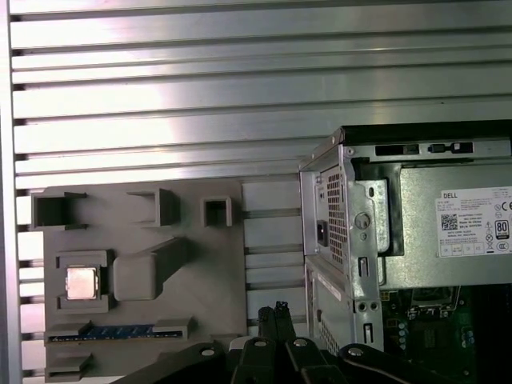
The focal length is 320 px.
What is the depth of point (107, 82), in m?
0.359
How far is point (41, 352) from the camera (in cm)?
34.7
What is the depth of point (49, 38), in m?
0.360
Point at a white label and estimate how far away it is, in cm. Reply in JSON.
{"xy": [474, 216], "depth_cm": 20.0}
